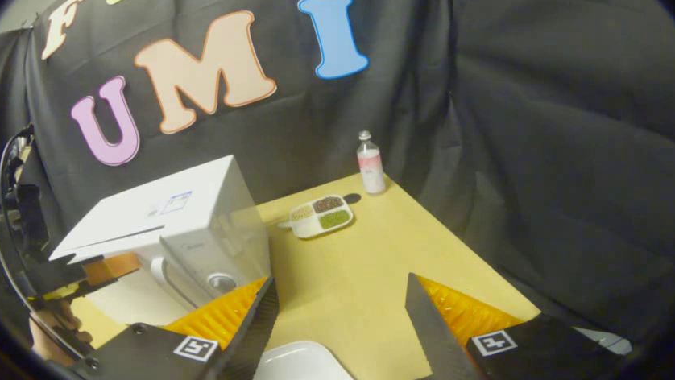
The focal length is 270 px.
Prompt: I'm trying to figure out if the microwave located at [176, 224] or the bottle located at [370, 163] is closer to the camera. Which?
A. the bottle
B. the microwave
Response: B

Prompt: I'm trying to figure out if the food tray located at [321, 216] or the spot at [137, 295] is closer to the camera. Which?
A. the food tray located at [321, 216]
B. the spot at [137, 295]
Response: B

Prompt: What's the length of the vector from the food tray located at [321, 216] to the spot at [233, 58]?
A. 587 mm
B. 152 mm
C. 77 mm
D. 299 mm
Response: A

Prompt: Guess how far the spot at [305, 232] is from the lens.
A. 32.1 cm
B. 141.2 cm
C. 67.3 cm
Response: C

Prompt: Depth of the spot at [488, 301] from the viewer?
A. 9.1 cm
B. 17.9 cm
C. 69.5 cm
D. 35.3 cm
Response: D

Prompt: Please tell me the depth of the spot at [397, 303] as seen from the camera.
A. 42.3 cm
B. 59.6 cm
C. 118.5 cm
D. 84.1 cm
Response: A

